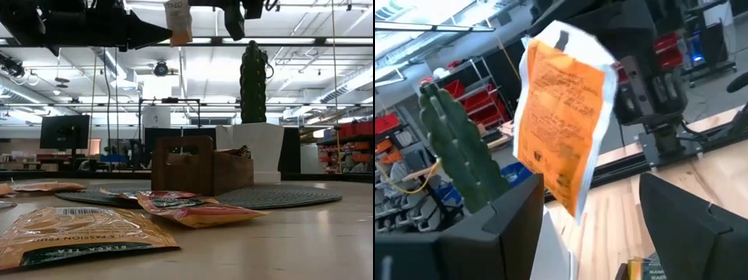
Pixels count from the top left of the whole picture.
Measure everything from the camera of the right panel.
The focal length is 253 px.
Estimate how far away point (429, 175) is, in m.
2.36
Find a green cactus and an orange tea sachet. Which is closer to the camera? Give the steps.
Green cactus: at (460, 152), depth ≈ 31.6 cm
Orange tea sachet: at (561, 116), depth ≈ 11.2 cm
Comparison: 11.2 < 31.6
Closer to the camera: orange tea sachet
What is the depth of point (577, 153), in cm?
11.2
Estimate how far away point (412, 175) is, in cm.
236.9
